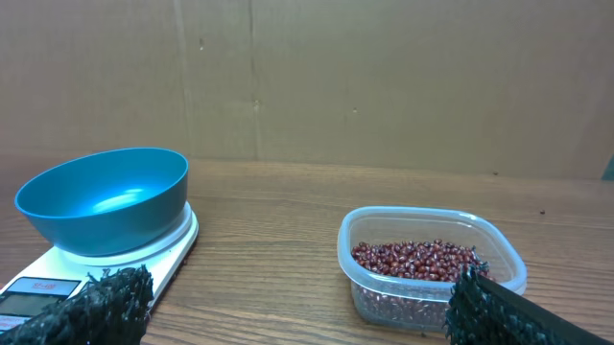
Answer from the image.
Under 70 cm from my fingertips to the blue bowl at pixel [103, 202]?
=> yes
How far past the fingertips, in the pointing direction, is the white scale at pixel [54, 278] (cm)? No need to be exact.
=> 17
gripper has to go left to reach the white scale?
=> yes
